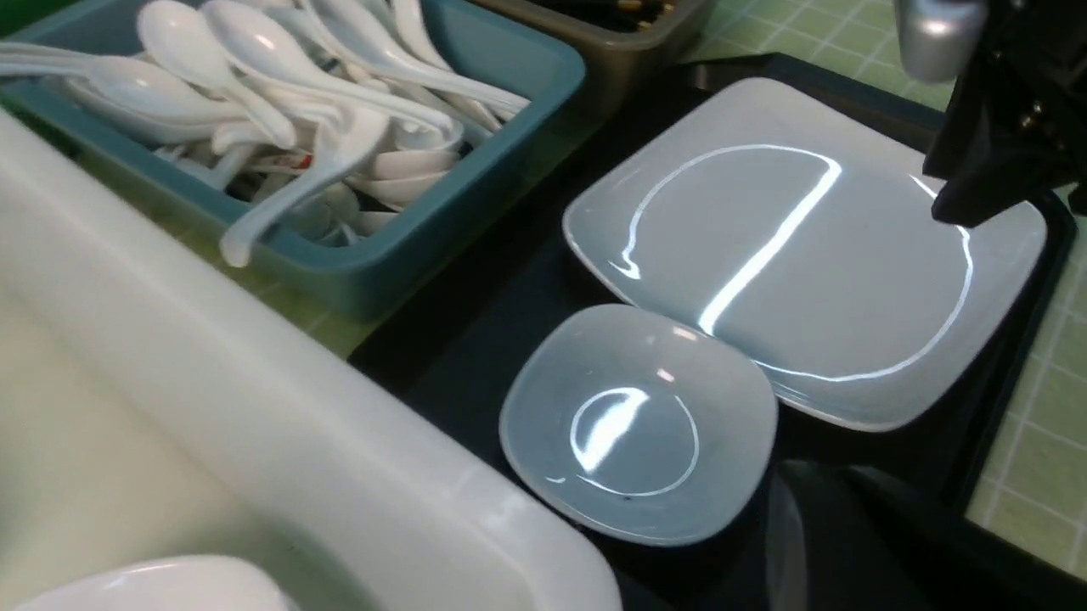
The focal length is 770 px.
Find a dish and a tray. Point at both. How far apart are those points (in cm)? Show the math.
Dish: pixel (858, 294), depth ≈ 46.6 cm
Tray: pixel (443, 355), depth ≈ 43.4 cm
Difference in the image plane ≈ 25.0 cm
Depth difference = 46.6 - 43.4 = 3.2 cm
Straight-line distance = √(difference in the image plane² + depth difference²) = √(25.0² + 3.2²) = 25.2 cm
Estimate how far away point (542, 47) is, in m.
0.490
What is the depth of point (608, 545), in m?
0.364
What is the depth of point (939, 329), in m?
0.450
